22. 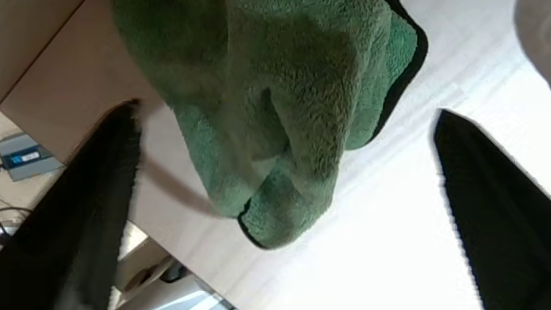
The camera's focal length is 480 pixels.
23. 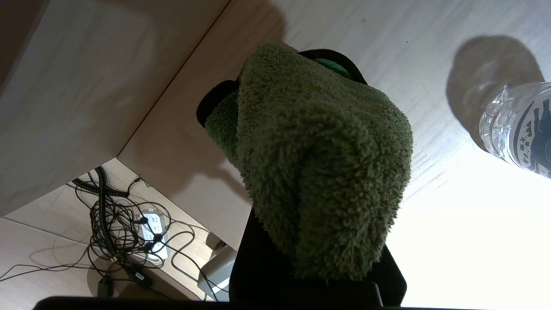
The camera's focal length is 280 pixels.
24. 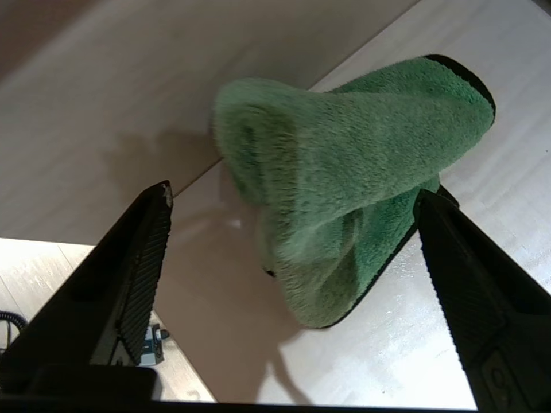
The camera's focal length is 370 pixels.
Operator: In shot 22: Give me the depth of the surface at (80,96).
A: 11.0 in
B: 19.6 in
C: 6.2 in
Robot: A
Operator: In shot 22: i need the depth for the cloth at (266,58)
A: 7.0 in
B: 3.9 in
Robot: A
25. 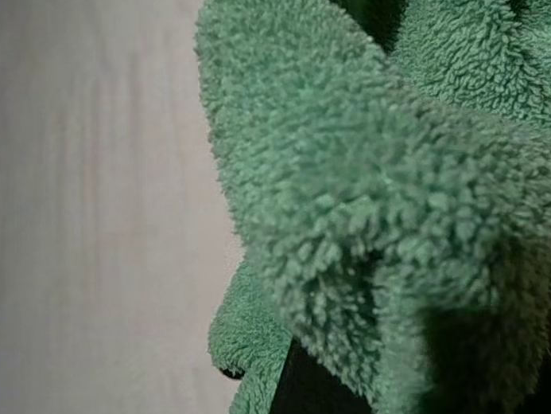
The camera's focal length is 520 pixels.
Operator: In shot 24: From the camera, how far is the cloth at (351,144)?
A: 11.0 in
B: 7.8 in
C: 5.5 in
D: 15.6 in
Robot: C
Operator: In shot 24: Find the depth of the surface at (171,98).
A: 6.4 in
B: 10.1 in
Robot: A
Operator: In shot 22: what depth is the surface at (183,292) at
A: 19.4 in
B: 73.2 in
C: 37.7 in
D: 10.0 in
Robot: C
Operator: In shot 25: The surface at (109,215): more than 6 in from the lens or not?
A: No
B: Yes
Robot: B
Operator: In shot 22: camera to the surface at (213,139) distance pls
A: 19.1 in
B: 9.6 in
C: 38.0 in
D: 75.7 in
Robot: B
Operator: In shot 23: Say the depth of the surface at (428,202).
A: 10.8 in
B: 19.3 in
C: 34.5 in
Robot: A
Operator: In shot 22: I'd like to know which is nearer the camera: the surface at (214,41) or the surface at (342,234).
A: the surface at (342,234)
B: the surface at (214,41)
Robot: B
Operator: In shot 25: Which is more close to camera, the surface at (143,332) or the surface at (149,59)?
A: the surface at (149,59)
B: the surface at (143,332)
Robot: B
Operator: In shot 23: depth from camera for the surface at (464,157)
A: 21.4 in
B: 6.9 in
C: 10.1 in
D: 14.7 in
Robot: C
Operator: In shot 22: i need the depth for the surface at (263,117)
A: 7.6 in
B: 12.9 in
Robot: A
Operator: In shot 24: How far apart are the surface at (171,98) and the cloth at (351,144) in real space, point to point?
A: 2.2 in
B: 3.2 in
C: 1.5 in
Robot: B
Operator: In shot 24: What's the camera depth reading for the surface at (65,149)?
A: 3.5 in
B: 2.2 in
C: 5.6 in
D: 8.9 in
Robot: C
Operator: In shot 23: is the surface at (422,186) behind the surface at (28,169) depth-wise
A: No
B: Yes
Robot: B
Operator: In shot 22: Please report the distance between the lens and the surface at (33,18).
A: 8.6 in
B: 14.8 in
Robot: A
